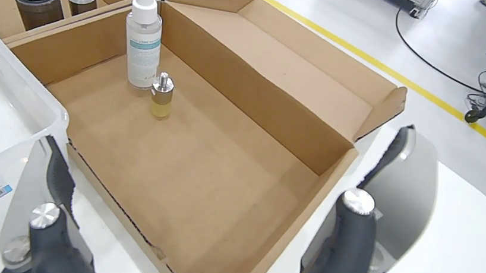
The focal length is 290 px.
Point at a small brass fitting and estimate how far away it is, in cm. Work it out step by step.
Location: (161, 100)
Opposite edges: (157, 118), (165, 72)
Apparent span = sqrt((165 - 157)^2 + (118 - 72)^2) = 47 px
Actual span: about 5.9 cm
Distance from the camera = focal length * actual span / apparent span = 290 * 5.9 / 47 = 36.4 cm
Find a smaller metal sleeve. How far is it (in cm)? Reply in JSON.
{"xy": [83, 2], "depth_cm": 39.6}
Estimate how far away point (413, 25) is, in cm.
233.1
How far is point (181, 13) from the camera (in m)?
0.396
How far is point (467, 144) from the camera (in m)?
1.453
